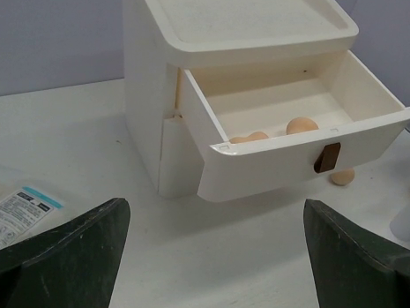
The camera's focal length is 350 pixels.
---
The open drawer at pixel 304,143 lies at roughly 33 cm from the camera.
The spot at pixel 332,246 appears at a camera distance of 11 cm.
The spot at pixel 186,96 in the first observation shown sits 38 cm from the camera.
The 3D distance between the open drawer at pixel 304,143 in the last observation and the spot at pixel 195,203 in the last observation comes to 25 cm.
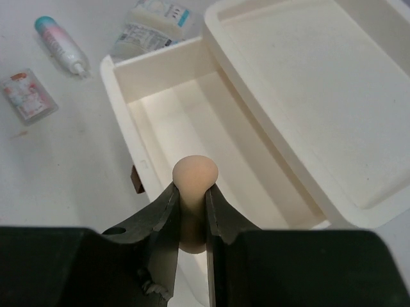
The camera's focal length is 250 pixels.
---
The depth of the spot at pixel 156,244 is 6 cm.
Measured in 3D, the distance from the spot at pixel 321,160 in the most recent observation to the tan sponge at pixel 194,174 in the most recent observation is 15 cm.
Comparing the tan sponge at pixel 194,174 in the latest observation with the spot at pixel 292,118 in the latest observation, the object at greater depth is the spot at pixel 292,118 in the latest observation.
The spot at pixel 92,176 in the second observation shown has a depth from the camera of 44 cm.
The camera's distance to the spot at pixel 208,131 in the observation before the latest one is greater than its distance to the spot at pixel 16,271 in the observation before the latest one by 27 cm.
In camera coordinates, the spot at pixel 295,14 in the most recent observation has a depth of 30 cm.
